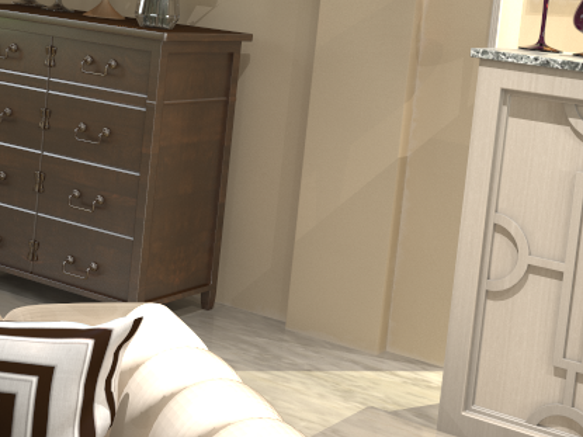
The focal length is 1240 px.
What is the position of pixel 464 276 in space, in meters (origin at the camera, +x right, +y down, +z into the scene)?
(0.38, 0.12, 2.85)

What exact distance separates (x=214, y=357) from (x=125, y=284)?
1914 millimetres

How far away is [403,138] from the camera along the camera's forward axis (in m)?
3.33

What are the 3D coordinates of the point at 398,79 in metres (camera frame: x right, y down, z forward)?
(0.28, -0.37, 3.30)

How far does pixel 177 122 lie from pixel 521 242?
1.02 m

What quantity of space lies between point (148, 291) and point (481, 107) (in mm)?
1098

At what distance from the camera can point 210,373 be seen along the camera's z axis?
1440 millimetres

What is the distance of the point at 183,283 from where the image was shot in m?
3.52

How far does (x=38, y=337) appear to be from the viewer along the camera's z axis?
55.3 inches

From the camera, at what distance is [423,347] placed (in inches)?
135

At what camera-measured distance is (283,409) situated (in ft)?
9.65

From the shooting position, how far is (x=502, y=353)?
2868 mm

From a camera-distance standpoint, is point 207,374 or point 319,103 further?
point 319,103

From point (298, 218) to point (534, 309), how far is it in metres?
0.88

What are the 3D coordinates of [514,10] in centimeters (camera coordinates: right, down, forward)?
(59, -55, 330)

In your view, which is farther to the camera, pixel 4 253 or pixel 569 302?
pixel 4 253

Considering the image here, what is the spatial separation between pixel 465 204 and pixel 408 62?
0.59 metres

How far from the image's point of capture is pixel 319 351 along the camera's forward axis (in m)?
3.40

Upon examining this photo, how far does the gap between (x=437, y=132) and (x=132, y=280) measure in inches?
35.3

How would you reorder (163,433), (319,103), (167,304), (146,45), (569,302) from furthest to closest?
(167,304), (319,103), (146,45), (569,302), (163,433)

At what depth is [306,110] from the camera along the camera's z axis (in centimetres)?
352

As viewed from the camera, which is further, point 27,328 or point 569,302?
point 569,302

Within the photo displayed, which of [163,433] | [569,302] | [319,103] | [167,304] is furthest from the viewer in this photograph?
[167,304]
